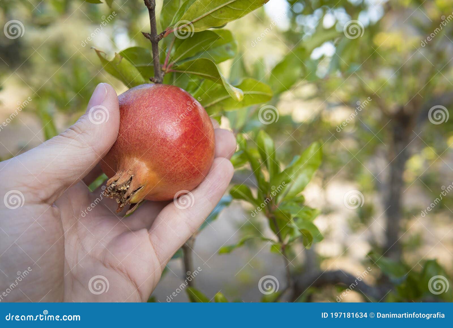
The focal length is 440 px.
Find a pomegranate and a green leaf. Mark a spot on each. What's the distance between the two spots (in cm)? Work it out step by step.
Pomegranate: at (158, 145), depth ≈ 25.2 cm
Green leaf: at (209, 74), depth ≈ 26.0 cm
Gap in the image plane ≈ 5.1 cm
Depth gap = 26.0 − 25.2 = 0.8 cm
Straight-line distance = √(gap in the image plane² + depth gap²) = √(5.1² + 0.8²) = 5.2 cm
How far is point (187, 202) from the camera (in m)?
0.299
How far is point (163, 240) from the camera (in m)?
0.297
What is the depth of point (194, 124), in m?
0.257
